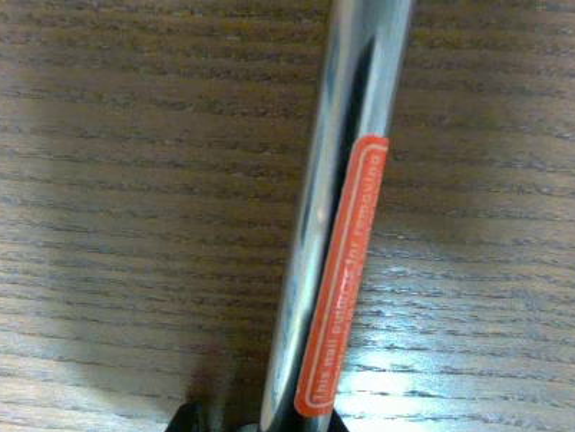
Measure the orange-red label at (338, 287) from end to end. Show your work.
Physical size ~ 3.5 cm
Endpoints: (310, 415), (373, 137)
Apparent size = sqrt((373 - 310)**2 + (415 - 137)**2) = 285 px
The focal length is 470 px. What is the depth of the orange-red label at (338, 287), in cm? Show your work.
Depth = focal length * physical size / apparent size = 470 * 3.5 / 285 = 5.8 cm
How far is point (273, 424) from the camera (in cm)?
6.4
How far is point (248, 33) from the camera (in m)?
0.072
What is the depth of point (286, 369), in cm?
6.0
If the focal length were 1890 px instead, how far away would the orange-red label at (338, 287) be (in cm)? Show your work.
Depth = focal length * physical size / apparent size = 1890 * 3.5 / 285 = 23.2 cm
